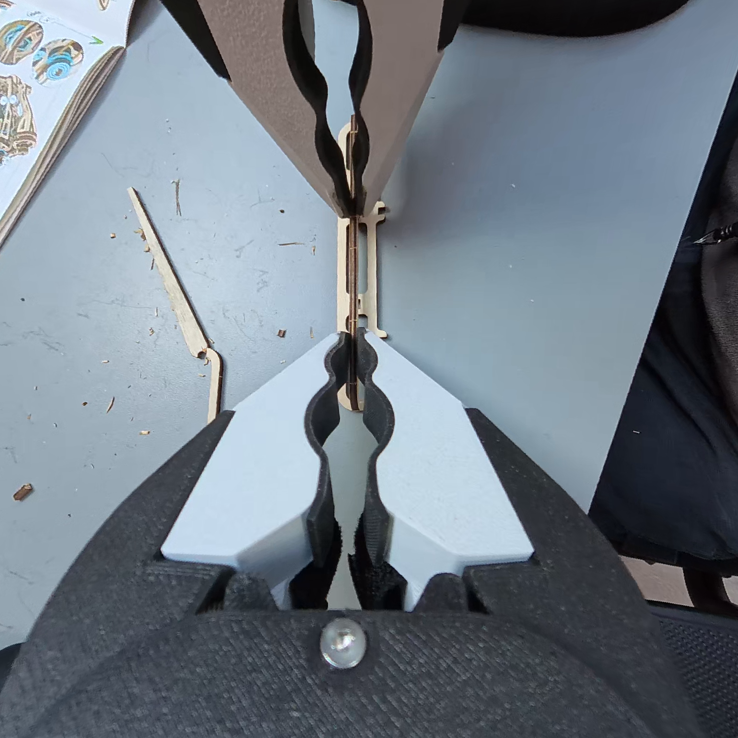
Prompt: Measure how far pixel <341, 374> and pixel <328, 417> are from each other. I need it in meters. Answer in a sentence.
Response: Pixel <341, 374> and pixel <328, 417> sit about 0.024 m from each other.

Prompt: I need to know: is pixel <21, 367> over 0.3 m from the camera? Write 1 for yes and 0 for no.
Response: 0

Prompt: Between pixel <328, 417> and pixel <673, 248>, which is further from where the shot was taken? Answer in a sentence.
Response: Comparing how far pixel <673, 248> and pixel <328, 417> are from the camera, the farther is pixel <673, 248>.

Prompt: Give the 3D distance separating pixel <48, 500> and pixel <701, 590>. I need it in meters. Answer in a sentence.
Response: Between pixel <48, 500> and pixel <701, 590>, the distance is 0.554 m.

